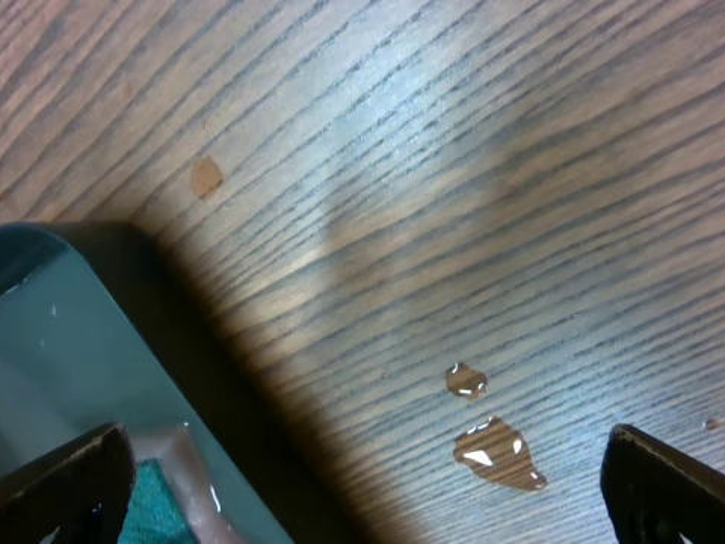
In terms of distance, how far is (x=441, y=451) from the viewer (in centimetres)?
18.9

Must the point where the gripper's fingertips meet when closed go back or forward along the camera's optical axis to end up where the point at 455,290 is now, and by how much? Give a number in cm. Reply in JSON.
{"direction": "forward", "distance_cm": 7.5}

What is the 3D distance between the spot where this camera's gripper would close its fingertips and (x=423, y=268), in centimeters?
8.5

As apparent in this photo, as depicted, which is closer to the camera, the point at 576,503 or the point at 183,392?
the point at 183,392

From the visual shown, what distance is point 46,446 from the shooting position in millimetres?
223

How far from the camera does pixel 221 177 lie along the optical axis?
174 mm

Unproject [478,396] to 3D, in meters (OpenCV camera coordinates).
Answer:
(0.042, 0.046, 0.179)

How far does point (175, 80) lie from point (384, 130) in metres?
0.074

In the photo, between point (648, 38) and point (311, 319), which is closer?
point (648, 38)

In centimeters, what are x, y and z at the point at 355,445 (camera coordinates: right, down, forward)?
(-0.3, 6.9, 19.5)

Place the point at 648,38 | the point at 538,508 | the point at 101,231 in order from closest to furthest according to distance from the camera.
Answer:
the point at 648,38 → the point at 101,231 → the point at 538,508

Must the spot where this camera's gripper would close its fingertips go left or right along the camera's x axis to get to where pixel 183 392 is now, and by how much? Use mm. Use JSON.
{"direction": "left", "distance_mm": 58}

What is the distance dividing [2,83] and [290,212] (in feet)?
0.388

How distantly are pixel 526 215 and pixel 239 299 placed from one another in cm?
10.7

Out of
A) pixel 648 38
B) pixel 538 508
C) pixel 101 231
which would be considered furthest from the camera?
pixel 538 508

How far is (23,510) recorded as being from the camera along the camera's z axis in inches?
2.62

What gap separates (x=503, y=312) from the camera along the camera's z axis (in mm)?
168

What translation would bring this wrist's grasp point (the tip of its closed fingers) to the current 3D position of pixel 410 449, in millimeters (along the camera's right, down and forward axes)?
(18, 35, 96)

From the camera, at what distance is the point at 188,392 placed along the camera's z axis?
0.522 ft

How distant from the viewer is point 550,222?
0.157 metres

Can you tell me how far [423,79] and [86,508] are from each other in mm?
138

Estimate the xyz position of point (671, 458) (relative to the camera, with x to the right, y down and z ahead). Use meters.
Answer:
(0.048, 0.029, 0.076)

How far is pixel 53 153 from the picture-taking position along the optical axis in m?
0.183

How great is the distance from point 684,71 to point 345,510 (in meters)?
0.198

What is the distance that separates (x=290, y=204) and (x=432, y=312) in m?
0.062

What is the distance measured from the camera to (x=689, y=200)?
0.485 feet

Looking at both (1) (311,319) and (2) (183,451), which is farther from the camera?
(2) (183,451)
